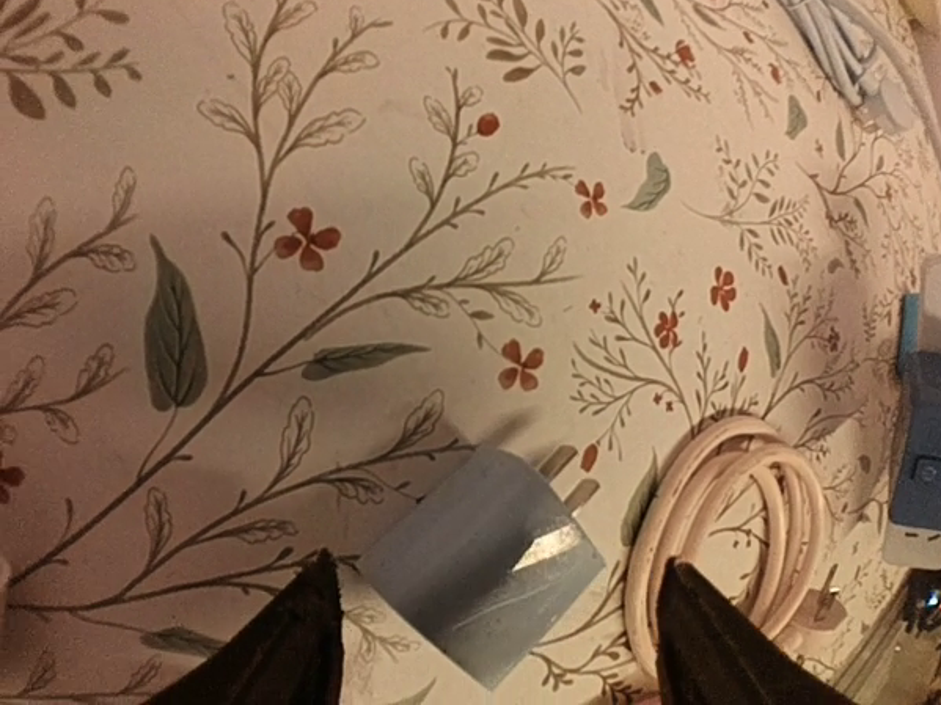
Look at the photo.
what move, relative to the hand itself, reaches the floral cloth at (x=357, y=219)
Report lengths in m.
0.033 to the left, 0.057 up, 0.054 forward
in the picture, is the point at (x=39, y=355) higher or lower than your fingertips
higher
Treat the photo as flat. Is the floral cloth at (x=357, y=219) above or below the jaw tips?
above
